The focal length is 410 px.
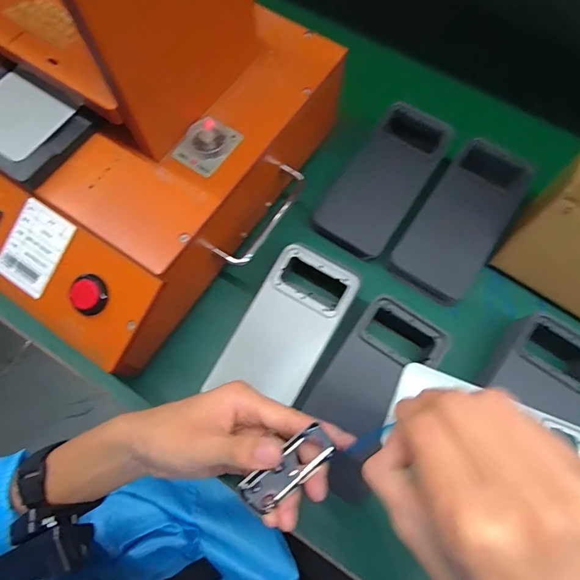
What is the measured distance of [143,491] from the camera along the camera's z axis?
47.5cm

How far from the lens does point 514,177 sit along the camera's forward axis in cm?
41.2

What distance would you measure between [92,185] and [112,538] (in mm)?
362

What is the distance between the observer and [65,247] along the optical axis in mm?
326

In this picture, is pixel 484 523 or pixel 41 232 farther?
pixel 41 232

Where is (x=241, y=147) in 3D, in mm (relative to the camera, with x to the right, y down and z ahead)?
(-40, -116, 334)

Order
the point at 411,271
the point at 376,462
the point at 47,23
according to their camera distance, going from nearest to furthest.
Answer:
the point at 376,462 < the point at 47,23 < the point at 411,271

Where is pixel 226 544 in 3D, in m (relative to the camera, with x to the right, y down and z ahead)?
(-0.073, 0.296, 0.475)

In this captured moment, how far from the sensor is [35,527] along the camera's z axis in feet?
0.939

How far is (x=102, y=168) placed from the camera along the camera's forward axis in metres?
0.330

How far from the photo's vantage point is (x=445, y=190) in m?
0.404

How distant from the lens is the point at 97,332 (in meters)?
0.320

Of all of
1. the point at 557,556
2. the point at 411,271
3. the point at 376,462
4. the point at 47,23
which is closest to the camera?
the point at 557,556

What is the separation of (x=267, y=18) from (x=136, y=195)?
0.655 feet

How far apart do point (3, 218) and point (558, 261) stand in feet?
1.582

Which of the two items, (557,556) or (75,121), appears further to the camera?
(75,121)

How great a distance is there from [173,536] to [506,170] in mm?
533

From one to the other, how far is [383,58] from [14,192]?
46.8 cm

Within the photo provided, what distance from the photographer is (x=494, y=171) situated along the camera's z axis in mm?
417

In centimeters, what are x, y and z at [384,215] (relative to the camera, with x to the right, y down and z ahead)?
(9.5, -7.5, 41.3)

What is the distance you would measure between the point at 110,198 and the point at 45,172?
53 millimetres

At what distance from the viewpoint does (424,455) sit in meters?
0.163
